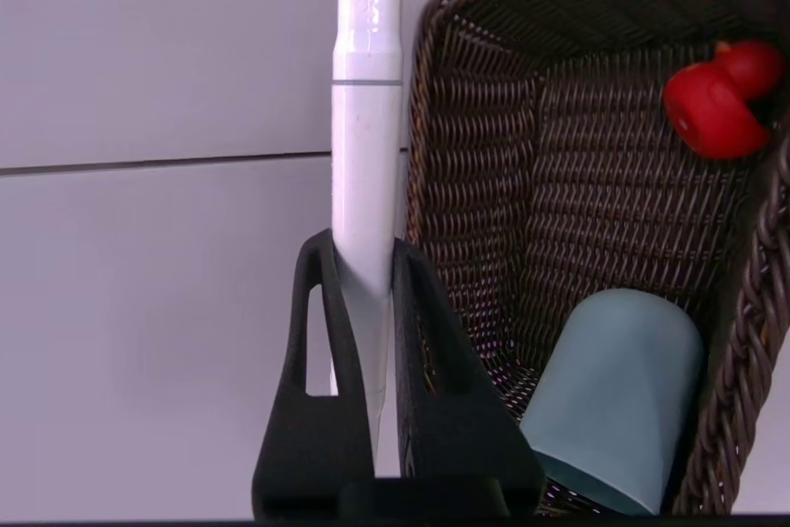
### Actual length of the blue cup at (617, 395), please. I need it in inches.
5 inches.

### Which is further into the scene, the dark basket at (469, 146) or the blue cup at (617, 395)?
The dark basket.

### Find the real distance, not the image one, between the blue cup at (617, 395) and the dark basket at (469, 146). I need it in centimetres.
17 centimetres.

